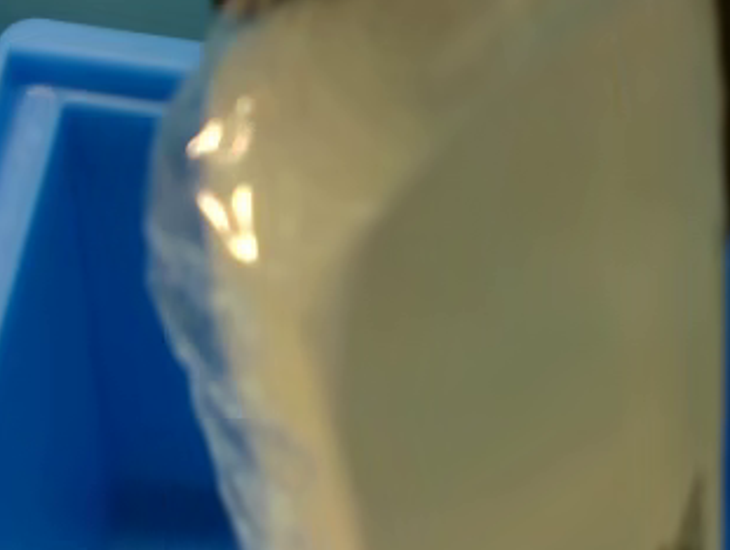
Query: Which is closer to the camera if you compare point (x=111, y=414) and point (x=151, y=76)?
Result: point (x=151, y=76)
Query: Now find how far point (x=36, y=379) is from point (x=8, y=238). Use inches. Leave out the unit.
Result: 1.0
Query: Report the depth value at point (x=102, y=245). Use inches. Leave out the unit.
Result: 10.0
